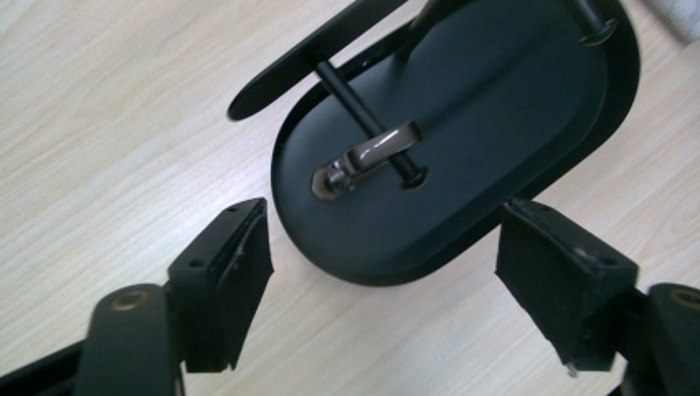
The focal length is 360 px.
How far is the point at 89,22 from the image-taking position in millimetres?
250

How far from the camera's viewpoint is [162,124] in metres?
0.256

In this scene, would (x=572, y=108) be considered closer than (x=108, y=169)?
No

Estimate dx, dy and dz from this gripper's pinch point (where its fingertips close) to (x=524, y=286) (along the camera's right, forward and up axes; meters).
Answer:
(0.034, -0.024, -0.015)

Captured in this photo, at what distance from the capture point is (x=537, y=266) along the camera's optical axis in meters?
0.083

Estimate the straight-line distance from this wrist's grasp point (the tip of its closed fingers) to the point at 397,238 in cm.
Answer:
16.4

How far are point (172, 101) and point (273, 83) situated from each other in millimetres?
201

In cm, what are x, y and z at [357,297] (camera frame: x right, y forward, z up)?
(0.5, 27.1, -7.5)

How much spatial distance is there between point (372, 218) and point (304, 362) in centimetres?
11.9

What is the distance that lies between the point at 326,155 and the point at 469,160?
112 mm

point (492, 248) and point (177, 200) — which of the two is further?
point (492, 248)

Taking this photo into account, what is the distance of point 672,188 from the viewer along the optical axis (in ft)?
0.981

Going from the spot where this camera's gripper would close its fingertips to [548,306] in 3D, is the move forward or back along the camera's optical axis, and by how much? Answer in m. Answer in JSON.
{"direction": "back", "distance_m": 0.034}

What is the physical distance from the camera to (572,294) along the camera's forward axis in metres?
0.071

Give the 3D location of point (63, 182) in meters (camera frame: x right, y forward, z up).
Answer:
(-0.201, 0.249, 0.011)

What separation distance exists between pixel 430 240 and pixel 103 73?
266 mm

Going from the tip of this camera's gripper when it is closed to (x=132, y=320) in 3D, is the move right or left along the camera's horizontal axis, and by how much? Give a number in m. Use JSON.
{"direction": "left", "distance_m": 0.045}

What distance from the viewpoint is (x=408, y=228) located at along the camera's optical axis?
274 millimetres

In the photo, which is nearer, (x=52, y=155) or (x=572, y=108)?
(x=52, y=155)

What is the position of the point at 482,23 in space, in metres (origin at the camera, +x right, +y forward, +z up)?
(0.103, 0.277, 0.136)

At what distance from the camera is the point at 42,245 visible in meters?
0.247

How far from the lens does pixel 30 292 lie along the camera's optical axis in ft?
0.809

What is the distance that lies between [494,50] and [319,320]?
9.77 inches

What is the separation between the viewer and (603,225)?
0.960ft

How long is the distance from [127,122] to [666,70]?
42.8 cm
